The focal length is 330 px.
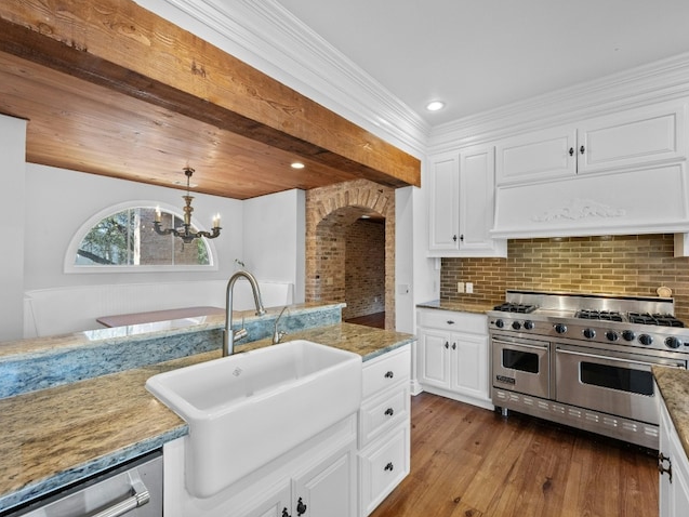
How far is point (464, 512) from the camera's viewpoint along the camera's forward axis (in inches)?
70.9

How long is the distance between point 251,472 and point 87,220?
4.59 meters

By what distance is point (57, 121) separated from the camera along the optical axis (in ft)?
8.73

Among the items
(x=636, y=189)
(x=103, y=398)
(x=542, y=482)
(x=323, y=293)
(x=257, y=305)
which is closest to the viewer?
(x=103, y=398)

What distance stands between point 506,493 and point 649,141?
102 inches

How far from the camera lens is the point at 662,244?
8.53 ft

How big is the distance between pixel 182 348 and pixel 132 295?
3760mm

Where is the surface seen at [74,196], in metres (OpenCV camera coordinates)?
(-3.42, -0.79, 4.20)

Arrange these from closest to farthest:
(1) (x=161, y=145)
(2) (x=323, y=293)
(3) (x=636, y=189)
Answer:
(3) (x=636, y=189) → (1) (x=161, y=145) → (2) (x=323, y=293)

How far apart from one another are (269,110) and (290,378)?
1477 mm

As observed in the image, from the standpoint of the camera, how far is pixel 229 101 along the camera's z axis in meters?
1.65

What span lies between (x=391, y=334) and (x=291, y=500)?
42.0 inches

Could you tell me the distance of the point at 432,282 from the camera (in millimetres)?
3625

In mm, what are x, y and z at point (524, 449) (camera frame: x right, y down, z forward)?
(1286, 1367, 2369)

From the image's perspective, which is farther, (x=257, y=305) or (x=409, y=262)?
(x=409, y=262)

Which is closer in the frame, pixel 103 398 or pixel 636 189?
pixel 103 398

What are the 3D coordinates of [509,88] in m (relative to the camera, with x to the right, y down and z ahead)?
(1.30, -1.33, 2.59)

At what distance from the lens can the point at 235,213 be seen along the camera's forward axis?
5726 mm

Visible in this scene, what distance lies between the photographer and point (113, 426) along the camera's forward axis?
0.95 metres

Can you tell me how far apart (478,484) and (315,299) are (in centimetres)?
307

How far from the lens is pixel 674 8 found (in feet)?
5.69

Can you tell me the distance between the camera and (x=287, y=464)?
1.22 meters

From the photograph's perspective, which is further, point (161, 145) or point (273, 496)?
point (161, 145)
